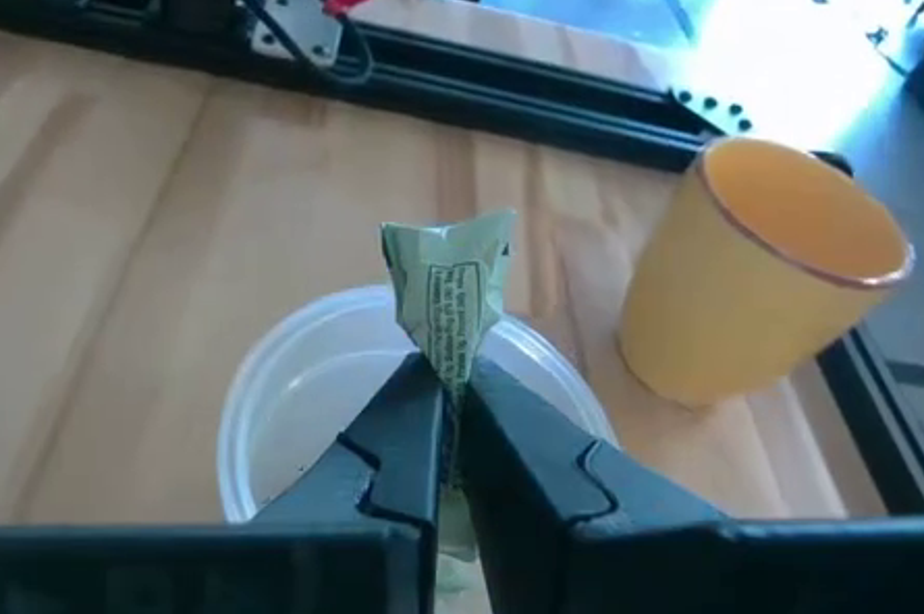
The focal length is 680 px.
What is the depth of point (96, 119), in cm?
36.3
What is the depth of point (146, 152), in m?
0.353
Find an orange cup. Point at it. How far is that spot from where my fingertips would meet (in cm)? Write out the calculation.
Where the fingertips would meet: pixel (464, 391), depth ≈ 10.9 cm
Orange cup: pixel (779, 252), depth ≈ 23.4 cm
Ahead = object depth - fingertip depth = 23.4 - 10.9 = 12.5 cm
Right of the fingertips ≈ 12.2 cm
Down from the fingertips ≈ -2.7 cm
Total distance = √(ahead² + right² + down²) = √(12.5² + 12.2² + (-2.7)²) = 17.7 cm
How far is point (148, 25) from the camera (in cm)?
40.0
